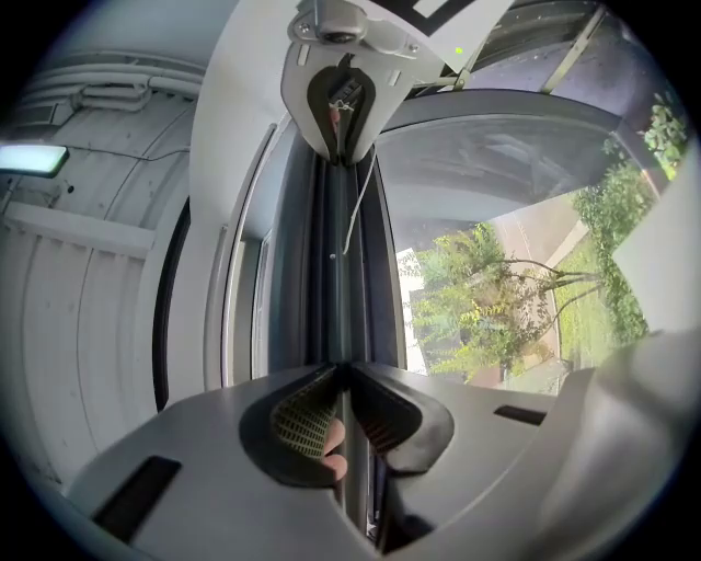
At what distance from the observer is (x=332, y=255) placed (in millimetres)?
134

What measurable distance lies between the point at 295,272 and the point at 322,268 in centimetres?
2.3

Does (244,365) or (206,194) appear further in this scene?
(244,365)

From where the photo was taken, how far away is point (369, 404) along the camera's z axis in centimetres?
8.4

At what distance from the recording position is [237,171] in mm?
401

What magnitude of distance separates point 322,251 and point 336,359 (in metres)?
0.087

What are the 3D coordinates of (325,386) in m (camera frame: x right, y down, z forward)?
(-0.014, 0.065, 0.091)

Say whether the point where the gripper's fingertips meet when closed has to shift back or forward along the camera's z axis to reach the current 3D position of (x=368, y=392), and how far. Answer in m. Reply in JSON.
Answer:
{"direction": "back", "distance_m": 0.024}

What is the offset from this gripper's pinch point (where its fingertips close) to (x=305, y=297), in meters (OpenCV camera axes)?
(-0.043, -0.040, 0.020)

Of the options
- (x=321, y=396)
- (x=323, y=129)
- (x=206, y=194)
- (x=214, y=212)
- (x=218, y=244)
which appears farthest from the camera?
(x=218, y=244)

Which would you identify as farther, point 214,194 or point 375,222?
point 214,194

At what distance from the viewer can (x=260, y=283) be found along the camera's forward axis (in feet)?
2.332

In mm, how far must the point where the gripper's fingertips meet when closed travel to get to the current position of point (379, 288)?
58

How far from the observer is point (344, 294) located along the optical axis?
4.97 inches

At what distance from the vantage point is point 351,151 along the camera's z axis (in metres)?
0.131

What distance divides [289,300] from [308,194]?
10.2 centimetres

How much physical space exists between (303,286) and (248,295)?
69.9cm

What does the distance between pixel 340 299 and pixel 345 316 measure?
0.013m

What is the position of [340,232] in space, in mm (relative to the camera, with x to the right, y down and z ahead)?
(-8, -40, 136)

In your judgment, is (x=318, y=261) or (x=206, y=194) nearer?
(x=318, y=261)

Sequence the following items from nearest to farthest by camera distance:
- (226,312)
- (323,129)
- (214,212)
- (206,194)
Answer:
(323,129), (226,312), (206,194), (214,212)

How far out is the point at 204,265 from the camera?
58.9cm

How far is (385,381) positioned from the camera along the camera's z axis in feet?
0.256

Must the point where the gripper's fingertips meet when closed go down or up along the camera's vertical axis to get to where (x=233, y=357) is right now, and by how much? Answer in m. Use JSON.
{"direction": "down", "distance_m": 0.270}

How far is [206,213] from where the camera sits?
0.550 meters

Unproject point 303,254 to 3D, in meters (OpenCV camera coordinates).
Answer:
(-0.038, -0.022, 0.136)

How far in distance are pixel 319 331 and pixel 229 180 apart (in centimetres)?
60.4
